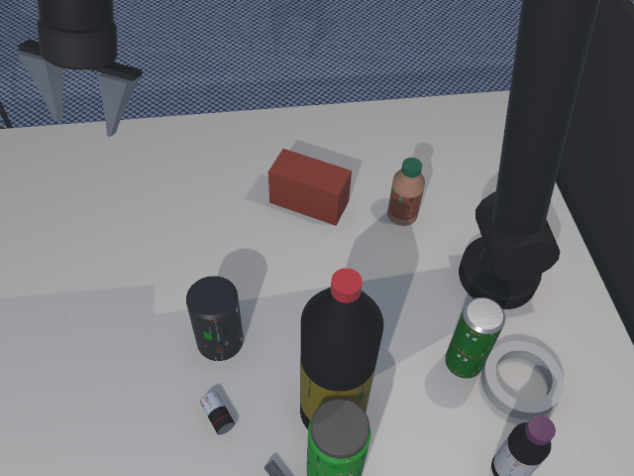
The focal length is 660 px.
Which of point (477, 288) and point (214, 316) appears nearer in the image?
point (214, 316)

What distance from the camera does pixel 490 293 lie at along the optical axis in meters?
0.960

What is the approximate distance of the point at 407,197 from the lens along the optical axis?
3.342 ft

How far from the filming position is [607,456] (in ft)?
2.799

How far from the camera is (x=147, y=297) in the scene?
0.981 m

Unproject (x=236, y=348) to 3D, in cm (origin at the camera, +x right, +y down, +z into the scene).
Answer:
(-11.2, 15.3, 91.2)

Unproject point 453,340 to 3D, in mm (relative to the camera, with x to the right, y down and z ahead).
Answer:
(181, 137, 878)

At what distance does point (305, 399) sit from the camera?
31.43 inches

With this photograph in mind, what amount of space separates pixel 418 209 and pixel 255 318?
0.317 metres

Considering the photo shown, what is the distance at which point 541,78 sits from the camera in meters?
0.663

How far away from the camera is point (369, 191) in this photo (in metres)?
1.117

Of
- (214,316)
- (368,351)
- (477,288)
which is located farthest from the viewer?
(477,288)

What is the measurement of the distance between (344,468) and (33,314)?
522 millimetres

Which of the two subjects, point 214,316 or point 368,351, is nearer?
point 368,351

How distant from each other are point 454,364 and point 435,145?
448mm

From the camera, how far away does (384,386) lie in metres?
0.905

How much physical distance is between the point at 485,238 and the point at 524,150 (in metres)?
0.199

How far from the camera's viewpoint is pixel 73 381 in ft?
2.945

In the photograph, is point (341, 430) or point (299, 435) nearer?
point (341, 430)

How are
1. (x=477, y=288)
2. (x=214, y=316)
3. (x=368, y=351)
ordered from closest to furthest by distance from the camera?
(x=368, y=351), (x=214, y=316), (x=477, y=288)

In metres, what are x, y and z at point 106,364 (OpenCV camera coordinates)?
(-0.292, 0.175, 0.914)

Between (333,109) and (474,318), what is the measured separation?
567mm

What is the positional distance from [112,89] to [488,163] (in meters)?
0.734
